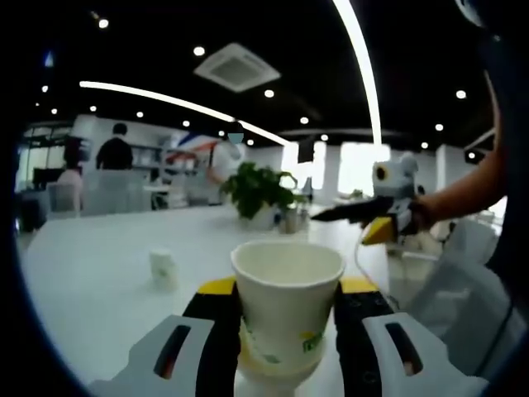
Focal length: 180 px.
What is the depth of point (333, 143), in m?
5.486
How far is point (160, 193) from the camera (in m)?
2.246
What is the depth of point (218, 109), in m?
3.988
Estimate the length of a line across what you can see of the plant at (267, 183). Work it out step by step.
Real size ≈ 30.0 cm
Edge pixels: (232, 201), (290, 173)
Apparent size = √((290 − 232)² + (201 − 173)²) = 64 px
